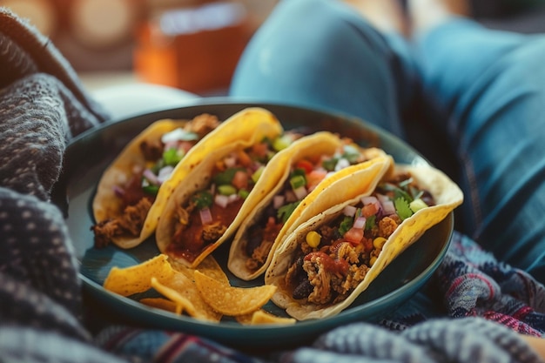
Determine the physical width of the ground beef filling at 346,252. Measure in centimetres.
4.2 centimeters, roughly.

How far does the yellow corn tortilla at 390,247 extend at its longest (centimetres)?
Estimated 14.1 centimeters.

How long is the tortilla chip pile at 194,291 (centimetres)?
Probably 11.8 centimeters.

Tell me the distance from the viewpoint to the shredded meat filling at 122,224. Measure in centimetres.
Its depth is about 59.2 centimeters.

